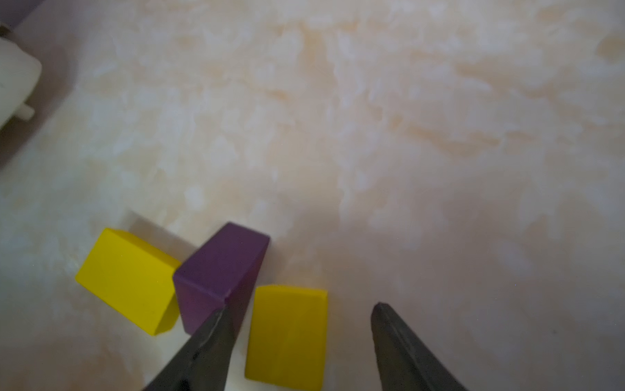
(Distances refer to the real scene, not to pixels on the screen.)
(1) For the log: distance between pixel <535, 158> and pixel <420, 127>? Tell me briefly.
Solution: 2.3 inches
(2) I'd like the distance from the camera to pixel <420, 127>. Answer in a sentence.
Solution: The camera is 5.5 inches from pixel <420, 127>.
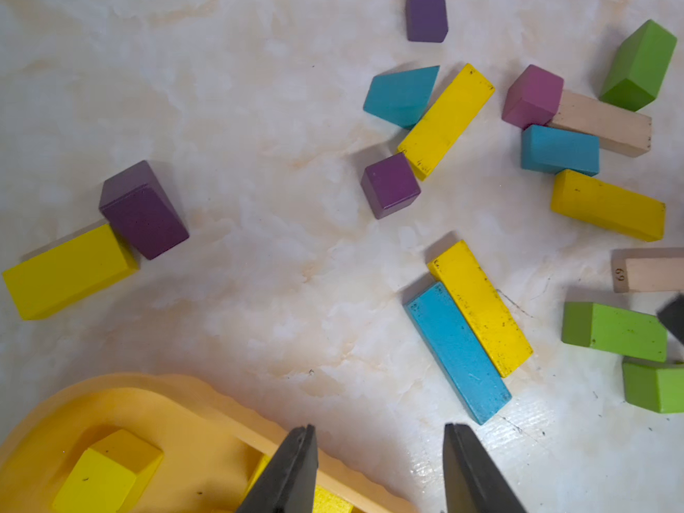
(3) For the log: distance between pixel <521, 356> and pixel <408, 58>? Tell me briefly.
Solution: 9.0 inches
(4) I'd like the distance from the camera to pixel <428, 127>. Answer in a sentence.
Solution: The camera is 9.8 inches from pixel <428, 127>.
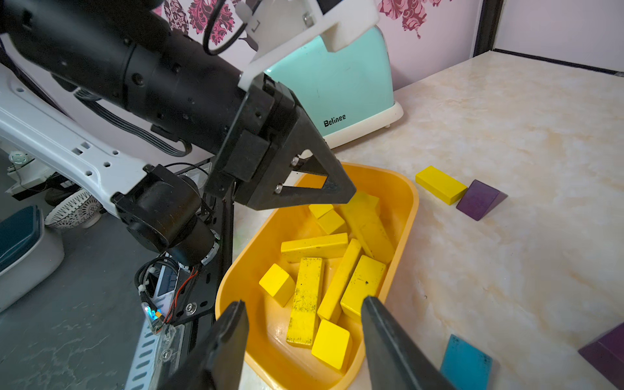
(5) For the log: distance between pixel <179, 72> and pixel <242, 323>? Tell me briefly.
Solution: 4.8 inches
(6) I'd like the distance from the camera to pixel <147, 239>. Answer in a sentence.
Solution: The camera is 10.3 inches from pixel <147, 239>.
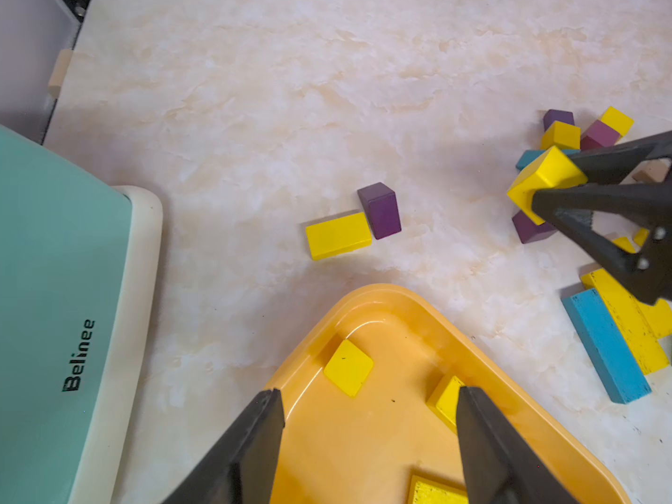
(7) For the log: distance between pixel <617, 19> and pixel <495, 486>? Tell me briefly.
Solution: 25.1 inches
(8) I'd like the distance from the camera to pixel <469, 153>. Answer in a sentence.
Solution: The camera is 13.7 inches from pixel <469, 153>.
